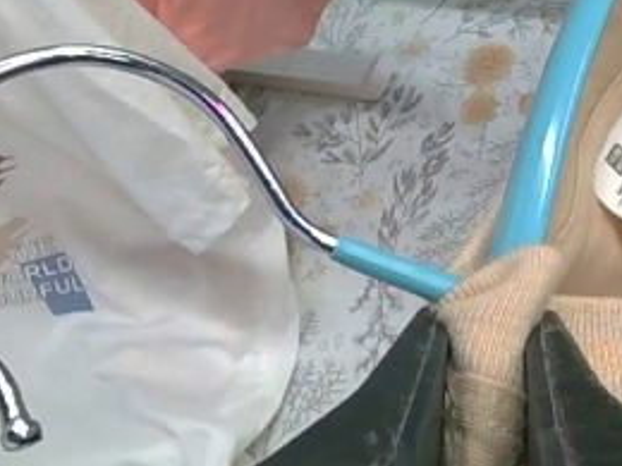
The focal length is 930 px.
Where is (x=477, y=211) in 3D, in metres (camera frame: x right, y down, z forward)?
(0.113, -0.014, 0.623)

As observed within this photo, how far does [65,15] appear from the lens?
17.62 inches

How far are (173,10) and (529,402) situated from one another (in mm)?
498

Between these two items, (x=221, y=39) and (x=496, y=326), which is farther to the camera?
(x=221, y=39)

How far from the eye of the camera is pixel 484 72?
0.681 metres

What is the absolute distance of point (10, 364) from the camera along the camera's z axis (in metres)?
0.704

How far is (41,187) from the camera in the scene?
62.4 cm

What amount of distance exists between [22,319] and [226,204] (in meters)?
0.254

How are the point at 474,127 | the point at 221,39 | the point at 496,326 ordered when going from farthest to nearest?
1. the point at 474,127
2. the point at 221,39
3. the point at 496,326

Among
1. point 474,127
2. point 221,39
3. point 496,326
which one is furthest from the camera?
point 474,127

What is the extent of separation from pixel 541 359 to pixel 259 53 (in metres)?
0.531

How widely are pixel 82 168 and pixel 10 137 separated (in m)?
0.043

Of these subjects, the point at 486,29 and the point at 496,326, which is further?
the point at 486,29

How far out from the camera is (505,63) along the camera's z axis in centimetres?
67.5

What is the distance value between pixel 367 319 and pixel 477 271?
0.495 metres

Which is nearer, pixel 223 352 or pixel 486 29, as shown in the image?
pixel 223 352

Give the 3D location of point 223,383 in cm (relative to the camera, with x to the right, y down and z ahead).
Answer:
(-5.4, 9.8, 63.0)

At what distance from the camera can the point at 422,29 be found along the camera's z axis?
0.730m

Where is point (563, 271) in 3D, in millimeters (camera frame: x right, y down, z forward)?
(37, 6, 135)

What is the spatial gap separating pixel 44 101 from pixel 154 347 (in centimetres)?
22.3

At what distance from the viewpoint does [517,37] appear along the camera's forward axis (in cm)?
68.4

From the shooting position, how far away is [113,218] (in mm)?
633

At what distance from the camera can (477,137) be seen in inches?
25.78
